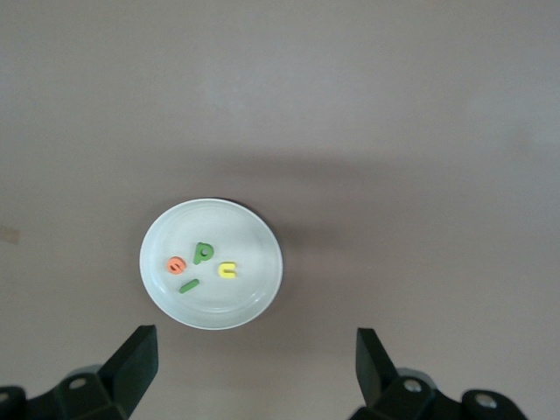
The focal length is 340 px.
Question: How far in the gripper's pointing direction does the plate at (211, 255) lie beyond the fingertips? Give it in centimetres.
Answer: Roughly 31.9 cm ahead of the tips.

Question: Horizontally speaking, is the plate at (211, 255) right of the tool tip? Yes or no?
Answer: No

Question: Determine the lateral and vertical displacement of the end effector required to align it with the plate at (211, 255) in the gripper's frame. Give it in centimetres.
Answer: You'd move 8.8 cm to the left and 4.1 cm down.

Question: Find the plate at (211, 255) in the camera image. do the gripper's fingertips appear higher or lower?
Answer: The gripper's fingertips are lower in the camera image.

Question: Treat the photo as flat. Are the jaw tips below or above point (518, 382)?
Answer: The jaw tips appear above point (518, 382) in the photo.

